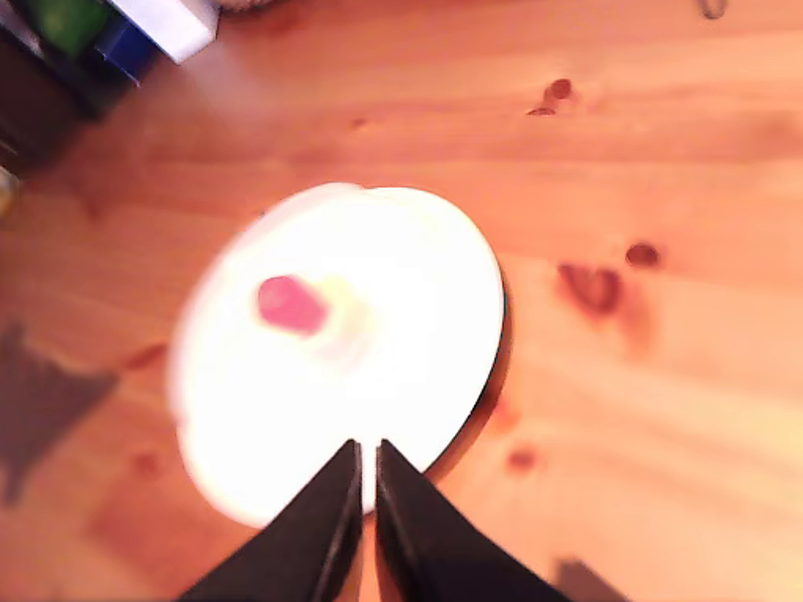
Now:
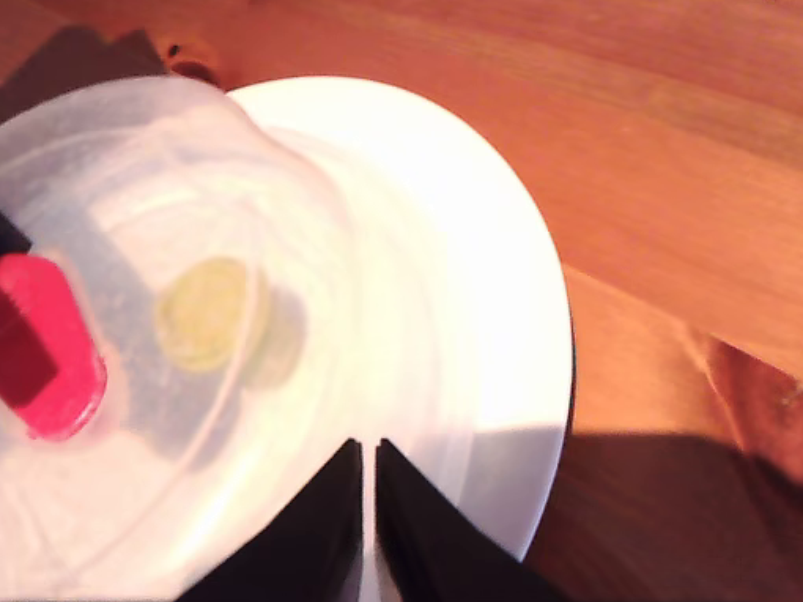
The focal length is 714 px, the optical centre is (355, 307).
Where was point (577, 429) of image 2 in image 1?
[509, 317]
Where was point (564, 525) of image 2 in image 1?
[512, 356]
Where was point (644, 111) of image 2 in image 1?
[509, 177]
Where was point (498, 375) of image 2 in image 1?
[465, 299]
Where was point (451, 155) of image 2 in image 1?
[423, 218]
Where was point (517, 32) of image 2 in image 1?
[443, 157]
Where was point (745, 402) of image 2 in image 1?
[574, 282]
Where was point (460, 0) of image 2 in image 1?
[412, 150]
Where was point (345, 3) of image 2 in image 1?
[352, 166]
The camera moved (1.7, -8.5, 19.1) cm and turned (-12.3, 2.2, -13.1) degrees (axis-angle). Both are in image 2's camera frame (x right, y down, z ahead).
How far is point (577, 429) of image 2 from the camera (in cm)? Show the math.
In image 1: (509, 317)
Lens distortion: small
Without the rotation = (509, 317) rotated by (12.3, -2.2, 13.1) degrees = (494, 196)
Disparity in y = 196 - 429 = -233 px
Pixels from centre = 196 - 307 = -111 px
Depth = (focal length * move down - pixels from centre * move ahead) / disparity = (714 * (-8.5) - (-111) * 19.1) / (-233) = (-6069 - (-2120.1)) / (-233) = -3948.9 / (-233) = 16.9 cm
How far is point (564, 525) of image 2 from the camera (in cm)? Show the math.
In image 1: (512, 356)
Lens distortion: small
Without the rotation = (512, 356) rotated by (12.3, -2.2, 13.1) degrees = (486, 235)
Disparity in y = 235 - 525 = -290 px
Pixels from centre = 235 - 307 = -72 px
Depth = (focal length * move down - pixels from centre * move ahead) / disparity = (714 * (-8.5) - (-72) * 19.1) / (-290) = (-6069 - (-1375.2)) / (-290) = -4693.8 / (-290) = 16.2 cm
